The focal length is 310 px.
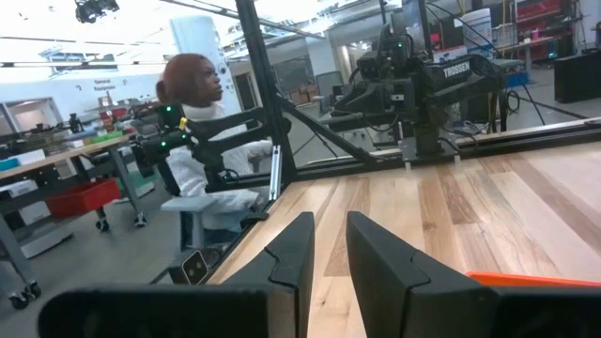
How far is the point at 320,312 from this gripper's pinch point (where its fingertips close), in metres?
0.281

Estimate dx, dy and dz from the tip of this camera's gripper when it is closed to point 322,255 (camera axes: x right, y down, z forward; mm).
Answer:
(20, 107, 349)

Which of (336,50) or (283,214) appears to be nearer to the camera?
(283,214)

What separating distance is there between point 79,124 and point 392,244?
3886 millimetres

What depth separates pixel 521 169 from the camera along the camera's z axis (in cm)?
57.2

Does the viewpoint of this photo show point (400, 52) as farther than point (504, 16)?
No

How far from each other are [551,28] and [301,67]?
3.316 meters

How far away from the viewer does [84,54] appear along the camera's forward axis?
4198 millimetres

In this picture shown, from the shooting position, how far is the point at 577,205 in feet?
1.395

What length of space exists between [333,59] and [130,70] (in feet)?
9.911

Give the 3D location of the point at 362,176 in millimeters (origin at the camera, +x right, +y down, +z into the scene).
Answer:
(146, 11, 751)

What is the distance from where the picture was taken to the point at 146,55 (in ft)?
14.797

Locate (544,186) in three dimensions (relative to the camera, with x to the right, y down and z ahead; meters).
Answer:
(0.394, 0.024, 0.493)

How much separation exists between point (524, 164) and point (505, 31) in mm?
4626

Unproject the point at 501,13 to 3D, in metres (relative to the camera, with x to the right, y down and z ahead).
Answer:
(2.683, -2.127, 4.071)

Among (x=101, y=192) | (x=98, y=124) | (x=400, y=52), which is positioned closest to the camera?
(x=400, y=52)

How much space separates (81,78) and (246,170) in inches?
176.70

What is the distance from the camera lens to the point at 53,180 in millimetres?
2467

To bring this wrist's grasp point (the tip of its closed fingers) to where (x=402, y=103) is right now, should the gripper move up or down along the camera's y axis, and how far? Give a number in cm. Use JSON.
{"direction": "up", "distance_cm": 14.3}

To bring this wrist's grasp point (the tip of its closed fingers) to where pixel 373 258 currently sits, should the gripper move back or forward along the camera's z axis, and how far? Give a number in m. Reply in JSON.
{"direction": "back", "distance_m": 0.031}

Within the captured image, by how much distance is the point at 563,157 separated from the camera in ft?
1.893

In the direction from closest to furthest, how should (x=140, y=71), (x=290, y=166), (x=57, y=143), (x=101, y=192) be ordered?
1. (x=290, y=166)
2. (x=57, y=143)
3. (x=101, y=192)
4. (x=140, y=71)

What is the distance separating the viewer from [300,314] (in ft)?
0.214

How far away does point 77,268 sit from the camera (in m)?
2.650

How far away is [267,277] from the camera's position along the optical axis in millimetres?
61

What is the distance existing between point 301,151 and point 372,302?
80.7 cm

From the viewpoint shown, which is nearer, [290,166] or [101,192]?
[290,166]
